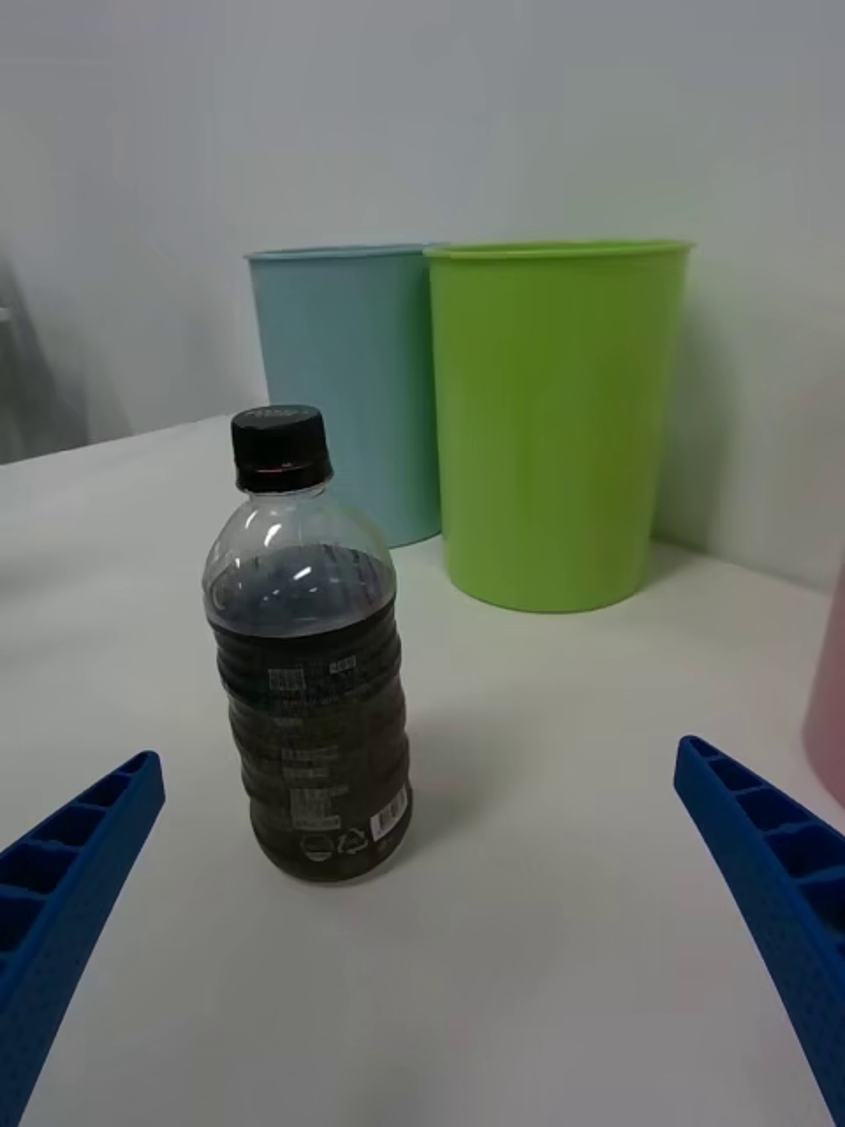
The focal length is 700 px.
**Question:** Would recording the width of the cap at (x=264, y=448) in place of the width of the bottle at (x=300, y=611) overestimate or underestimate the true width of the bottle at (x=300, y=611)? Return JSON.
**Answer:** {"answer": "underestimate"}

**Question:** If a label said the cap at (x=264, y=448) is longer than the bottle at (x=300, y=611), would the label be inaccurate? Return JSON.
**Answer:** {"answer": "yes"}

